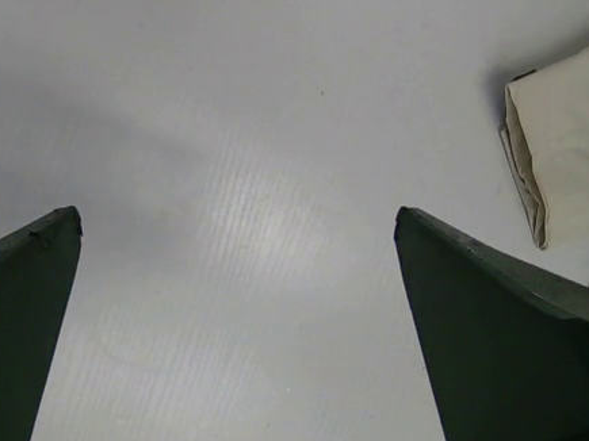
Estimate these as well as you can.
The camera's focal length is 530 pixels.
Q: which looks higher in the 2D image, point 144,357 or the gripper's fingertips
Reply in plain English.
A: In the 2D image, the gripper's fingertips appear higher than point 144,357.
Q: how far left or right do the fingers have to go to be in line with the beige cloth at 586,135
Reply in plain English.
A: Laterally, the beige cloth at 586,135 lies away from the gripper tips by 238 millimetres right.
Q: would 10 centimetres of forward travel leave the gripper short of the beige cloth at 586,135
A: Yes.
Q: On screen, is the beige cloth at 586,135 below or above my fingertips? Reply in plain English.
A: The beige cloth at 586,135 appears above the fingertips in the photo.
